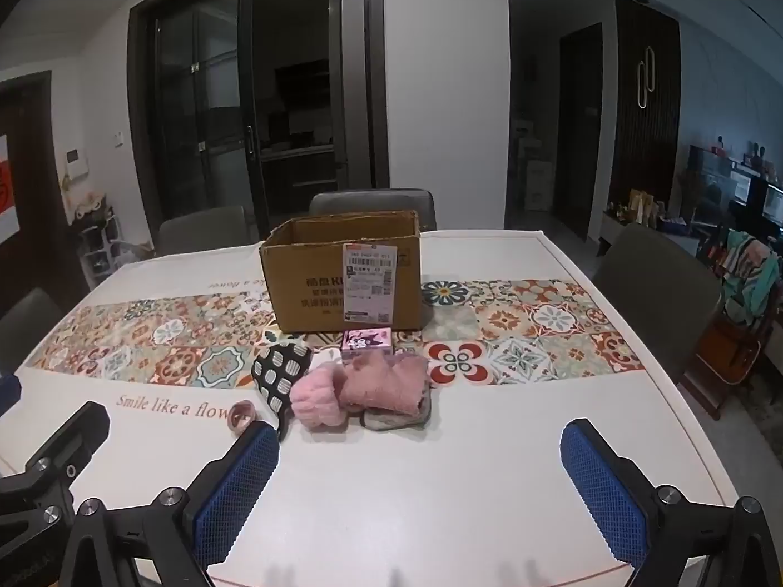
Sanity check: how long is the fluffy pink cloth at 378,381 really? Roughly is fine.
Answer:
9 cm
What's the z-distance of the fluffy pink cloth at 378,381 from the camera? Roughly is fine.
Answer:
37 cm
